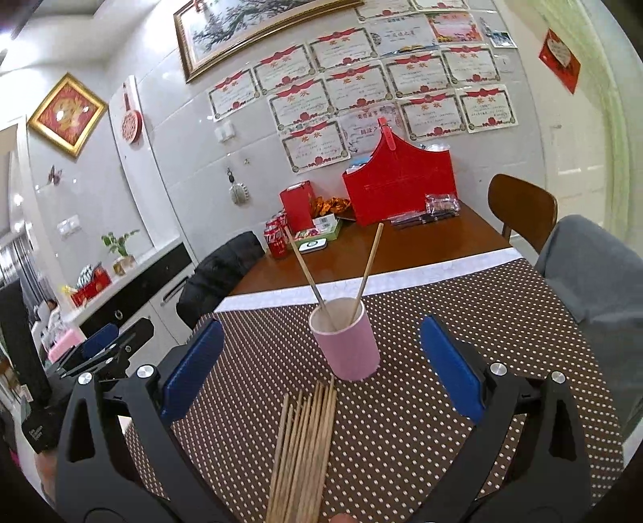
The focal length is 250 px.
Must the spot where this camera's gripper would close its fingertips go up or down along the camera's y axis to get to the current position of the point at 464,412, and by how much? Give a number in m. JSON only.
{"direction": "down", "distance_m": 0.020}

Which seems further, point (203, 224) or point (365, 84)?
point (203, 224)

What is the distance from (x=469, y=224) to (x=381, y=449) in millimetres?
651

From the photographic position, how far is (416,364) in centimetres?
32.0

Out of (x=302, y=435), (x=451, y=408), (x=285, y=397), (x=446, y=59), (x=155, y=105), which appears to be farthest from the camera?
(x=155, y=105)

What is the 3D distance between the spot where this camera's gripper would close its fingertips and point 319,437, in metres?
0.25

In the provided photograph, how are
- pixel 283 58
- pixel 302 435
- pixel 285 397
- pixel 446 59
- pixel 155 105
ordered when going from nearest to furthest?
pixel 302 435 → pixel 285 397 → pixel 446 59 → pixel 283 58 → pixel 155 105

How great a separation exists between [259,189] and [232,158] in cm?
21.9

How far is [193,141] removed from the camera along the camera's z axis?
111.8cm

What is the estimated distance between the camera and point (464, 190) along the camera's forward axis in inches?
38.10

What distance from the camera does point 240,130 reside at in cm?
105.6

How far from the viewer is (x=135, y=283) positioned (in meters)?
1.00

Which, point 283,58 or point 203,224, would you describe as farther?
point 203,224

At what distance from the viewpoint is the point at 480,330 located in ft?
1.06

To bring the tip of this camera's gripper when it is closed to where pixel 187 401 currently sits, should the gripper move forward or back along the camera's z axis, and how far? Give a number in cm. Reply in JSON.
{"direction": "back", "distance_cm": 6.1}

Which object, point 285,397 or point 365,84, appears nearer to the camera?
point 285,397

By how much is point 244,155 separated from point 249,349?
37.19 inches

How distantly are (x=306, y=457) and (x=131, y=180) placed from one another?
1792 millimetres

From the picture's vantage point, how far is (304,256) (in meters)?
0.84

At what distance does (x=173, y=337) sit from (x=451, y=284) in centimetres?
136.0

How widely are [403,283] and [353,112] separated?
2.535ft

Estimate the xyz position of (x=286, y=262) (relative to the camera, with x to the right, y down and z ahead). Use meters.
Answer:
(-0.124, 0.047, 0.847)

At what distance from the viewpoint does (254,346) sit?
0.48 m

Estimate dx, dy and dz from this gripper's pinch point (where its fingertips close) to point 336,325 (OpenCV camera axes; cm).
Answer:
(2.0, 7.8, 22.6)

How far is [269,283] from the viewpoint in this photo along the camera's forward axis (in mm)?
736

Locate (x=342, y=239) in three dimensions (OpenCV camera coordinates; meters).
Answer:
(0.070, -0.029, 0.858)

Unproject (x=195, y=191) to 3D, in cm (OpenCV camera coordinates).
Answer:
(-71.8, -32.2, 124.6)
